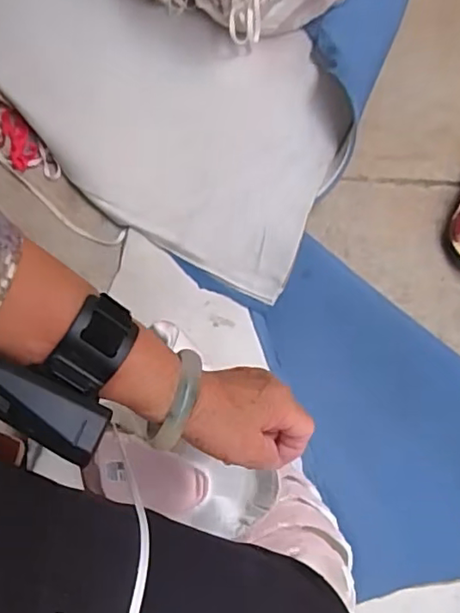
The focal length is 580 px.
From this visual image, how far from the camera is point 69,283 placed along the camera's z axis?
0.322m

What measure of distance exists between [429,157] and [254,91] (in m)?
0.296

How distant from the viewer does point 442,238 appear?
3.169 feet

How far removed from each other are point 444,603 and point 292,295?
454 mm

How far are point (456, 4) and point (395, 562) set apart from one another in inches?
36.03

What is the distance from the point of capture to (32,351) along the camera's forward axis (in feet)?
1.036

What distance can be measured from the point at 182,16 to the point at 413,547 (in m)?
0.934

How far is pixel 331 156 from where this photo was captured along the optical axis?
38.14 inches

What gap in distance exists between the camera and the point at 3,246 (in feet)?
0.974

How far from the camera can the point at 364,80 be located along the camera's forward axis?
103.7 cm

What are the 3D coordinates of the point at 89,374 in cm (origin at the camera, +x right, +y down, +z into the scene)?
(-8.2, 4.1, 32.5)

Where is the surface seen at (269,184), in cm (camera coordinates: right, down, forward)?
(4.9, -16.7, 96.3)

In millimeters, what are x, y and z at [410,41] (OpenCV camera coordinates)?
(271, -395, 1113)

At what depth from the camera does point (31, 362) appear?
31.8 centimetres

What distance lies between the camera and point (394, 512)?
75.6cm

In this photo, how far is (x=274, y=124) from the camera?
3.379ft
